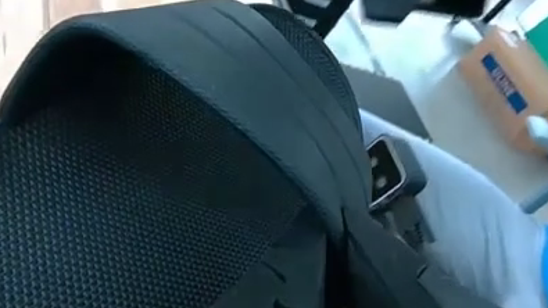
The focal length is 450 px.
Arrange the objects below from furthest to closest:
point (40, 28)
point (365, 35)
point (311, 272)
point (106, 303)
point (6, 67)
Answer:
1. point (365, 35)
2. point (40, 28)
3. point (6, 67)
4. point (106, 303)
5. point (311, 272)

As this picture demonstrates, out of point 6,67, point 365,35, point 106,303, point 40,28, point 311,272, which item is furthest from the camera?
point 365,35

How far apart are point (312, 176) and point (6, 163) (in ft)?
0.28

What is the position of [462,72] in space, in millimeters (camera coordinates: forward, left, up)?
(3371, -1451, 623)

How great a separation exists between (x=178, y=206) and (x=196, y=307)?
0.03 m

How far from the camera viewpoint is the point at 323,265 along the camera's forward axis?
76mm

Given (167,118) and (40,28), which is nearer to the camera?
(167,118)

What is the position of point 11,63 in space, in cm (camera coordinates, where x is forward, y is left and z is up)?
(29.5, 16.8, 5.8)

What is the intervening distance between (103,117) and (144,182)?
2.3 cm

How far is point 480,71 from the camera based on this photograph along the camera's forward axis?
3206mm

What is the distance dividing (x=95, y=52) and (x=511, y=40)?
11.656 feet

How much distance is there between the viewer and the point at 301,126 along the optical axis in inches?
4.66

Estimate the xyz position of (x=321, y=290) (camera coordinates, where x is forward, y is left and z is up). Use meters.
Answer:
(0.069, -0.007, -0.021)

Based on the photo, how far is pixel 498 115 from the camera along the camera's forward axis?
299.8 centimetres

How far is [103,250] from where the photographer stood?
0.411 feet

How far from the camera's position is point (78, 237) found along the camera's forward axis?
0.410ft

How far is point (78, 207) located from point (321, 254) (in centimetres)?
8.0

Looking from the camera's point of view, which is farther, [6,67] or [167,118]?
[6,67]

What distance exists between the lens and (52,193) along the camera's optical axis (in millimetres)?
127

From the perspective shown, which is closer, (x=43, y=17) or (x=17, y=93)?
(x=17, y=93)

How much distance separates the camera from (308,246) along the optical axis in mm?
82

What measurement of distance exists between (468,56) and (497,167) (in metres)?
1.05

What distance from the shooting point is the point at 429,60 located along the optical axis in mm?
3345
